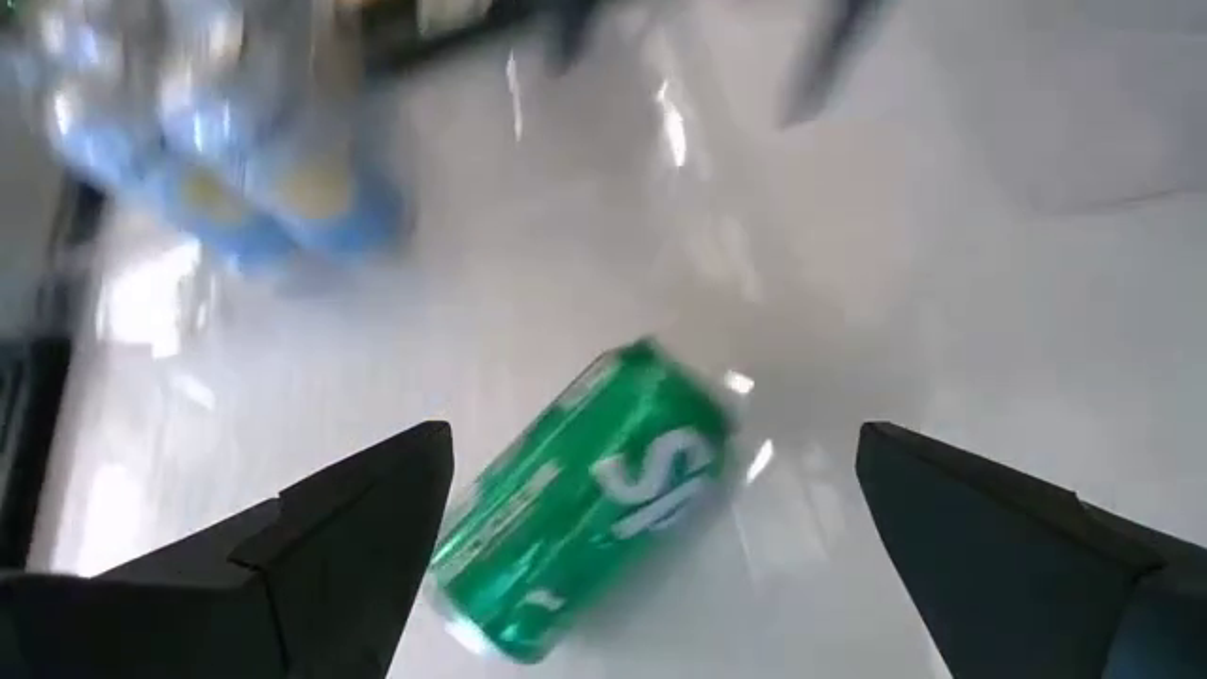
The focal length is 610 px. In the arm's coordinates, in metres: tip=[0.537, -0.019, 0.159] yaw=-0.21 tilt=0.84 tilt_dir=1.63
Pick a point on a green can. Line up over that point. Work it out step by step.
Green can: at (610, 470)
Going straight down, the gripper lands at: (750, 556)
Offset right in the image ≈ -0.039 m
Offset up in the image ≈ 0.023 m
Image right, in the arm's axes = (cos(yaw), sin(yaw)) = (cos(-0.21), sin(-0.21)) = (0.978, -0.208)
Image up, in the arm's axes = (-sin(yaw), cos(yaw)) = (0.208, 0.978)
Move = offset right × image right + offset up × image up = -0.039 × (0.978, -0.208) + 0.023 × (0.208, 0.978) = (-0.033, 0.031) m
New position = tip + move = (0.537, -0.019) + (-0.033, 0.031) = (0.504, 0.012) m
Distance to move = √((-0.033)² + 0.031²) = 0.045 m
Lined up to begin with (within 0.02 m)? 0.045 ≥ 0.02, so no
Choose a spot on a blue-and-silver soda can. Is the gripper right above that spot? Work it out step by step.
Blue-and-silver soda can: at (102, 131)
Going straight down, the gripper lands at: (750, 556)
Offset right in the image ≈ -0.262 m
Offset up in the image ≈ 0.183 m
Image right, in the arm's axes = (cos(yaw), sin(yaw)) = (cos(-0.21), sin(-0.21)) = (0.978, -0.208)
Image up, in the arm's axes = (-sin(yaw), cos(yaw)) = (0.208, 0.978)
Move = offset right × image right + offset up × image up = -0.262 × (0.978, -0.208) + 0.183 × (0.208, 0.978) = (-0.218, 0.233) m
New position = tip + move = (0.537, -0.019) + (-0.218, 0.233) = (0.319, 0.214) m
Distance to move = √((-0.218)² + 0.233²) = 0.319 m
Lined up (within 0.02 m)? 0.319 ≥ 0.02, so no
